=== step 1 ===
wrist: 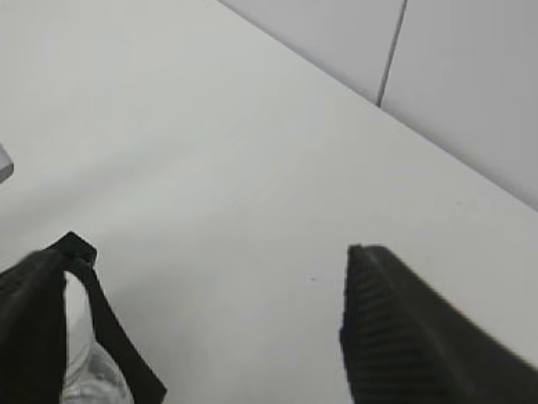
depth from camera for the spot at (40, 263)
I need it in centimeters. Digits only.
10.8
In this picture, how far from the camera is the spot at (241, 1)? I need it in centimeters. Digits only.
77.1
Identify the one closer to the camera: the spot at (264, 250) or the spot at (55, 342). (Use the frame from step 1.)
spot at (55, 342)
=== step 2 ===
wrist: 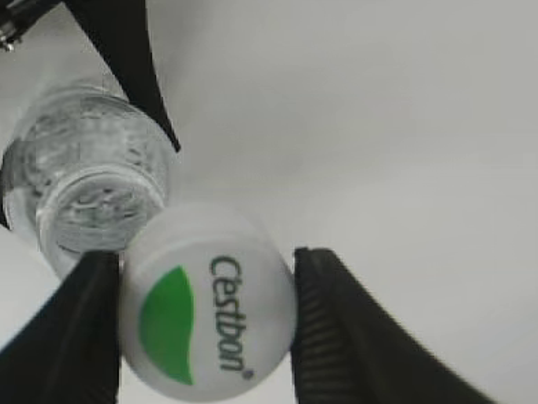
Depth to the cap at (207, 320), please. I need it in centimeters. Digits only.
11.2
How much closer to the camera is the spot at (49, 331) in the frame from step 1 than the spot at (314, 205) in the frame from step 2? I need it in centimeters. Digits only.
25.1
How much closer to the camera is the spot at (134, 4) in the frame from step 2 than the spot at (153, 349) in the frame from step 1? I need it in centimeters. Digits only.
18.2
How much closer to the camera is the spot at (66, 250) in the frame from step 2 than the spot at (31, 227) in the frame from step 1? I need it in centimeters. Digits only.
33.3
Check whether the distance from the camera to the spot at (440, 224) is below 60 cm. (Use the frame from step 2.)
yes
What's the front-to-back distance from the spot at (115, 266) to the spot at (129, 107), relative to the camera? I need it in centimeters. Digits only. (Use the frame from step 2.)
11.1
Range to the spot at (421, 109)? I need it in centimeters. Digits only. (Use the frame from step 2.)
36.7
